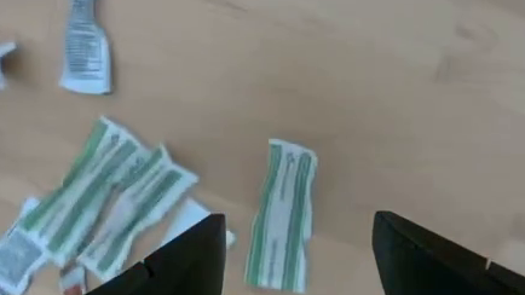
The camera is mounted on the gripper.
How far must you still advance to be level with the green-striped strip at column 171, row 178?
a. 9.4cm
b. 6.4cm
a
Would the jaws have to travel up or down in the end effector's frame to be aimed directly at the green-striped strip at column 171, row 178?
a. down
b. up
a
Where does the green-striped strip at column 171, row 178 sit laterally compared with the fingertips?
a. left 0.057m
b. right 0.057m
a
